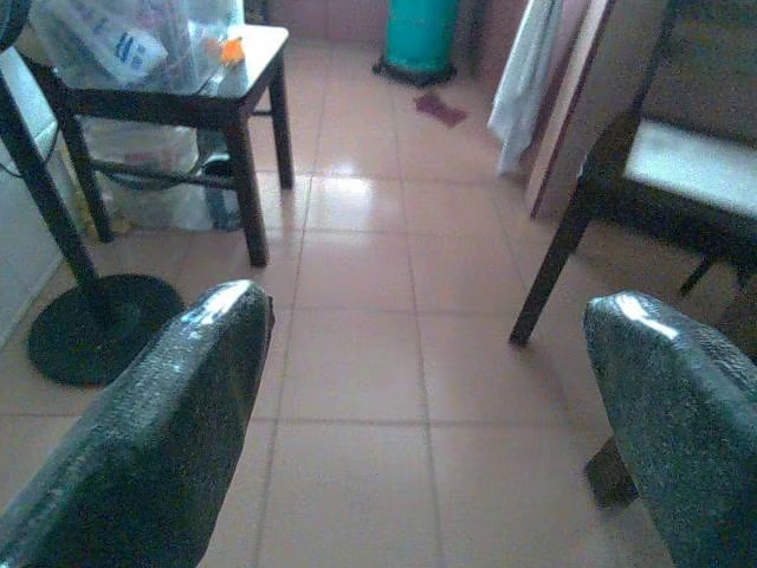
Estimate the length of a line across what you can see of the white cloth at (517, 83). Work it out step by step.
Real size ≈ 11.5 cm
Edge pixels: (502, 79), (544, 91)
Apparent size = √((544 - 502)² + (91 - 79)²) = 44 px
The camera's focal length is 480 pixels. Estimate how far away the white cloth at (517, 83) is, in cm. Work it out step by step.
Depth = focal length · real size / apparent size = 480 · 11.5 / 44 = 125.5 cm
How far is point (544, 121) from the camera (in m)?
1.300
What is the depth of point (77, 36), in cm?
76.9
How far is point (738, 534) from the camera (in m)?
0.062
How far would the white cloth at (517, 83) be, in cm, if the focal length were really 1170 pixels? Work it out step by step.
Depth = focal length · real size / apparent size = 1170 · 11.5 / 44 = 305.8 cm
